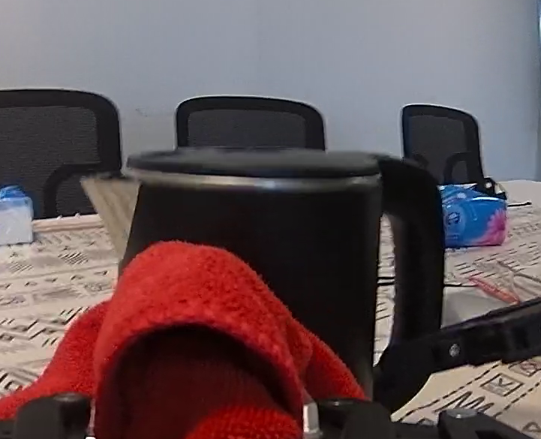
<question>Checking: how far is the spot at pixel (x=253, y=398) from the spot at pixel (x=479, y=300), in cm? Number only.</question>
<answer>53.8</answer>
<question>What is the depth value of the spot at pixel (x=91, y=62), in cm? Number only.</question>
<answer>180.5</answer>
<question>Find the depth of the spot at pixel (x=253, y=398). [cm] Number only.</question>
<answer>9.5</answer>
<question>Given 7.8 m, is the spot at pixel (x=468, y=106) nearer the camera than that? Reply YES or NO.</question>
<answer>YES.</answer>
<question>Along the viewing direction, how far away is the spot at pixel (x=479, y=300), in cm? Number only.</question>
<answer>57.8</answer>
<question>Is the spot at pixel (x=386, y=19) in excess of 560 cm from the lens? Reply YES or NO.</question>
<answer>NO.</answer>
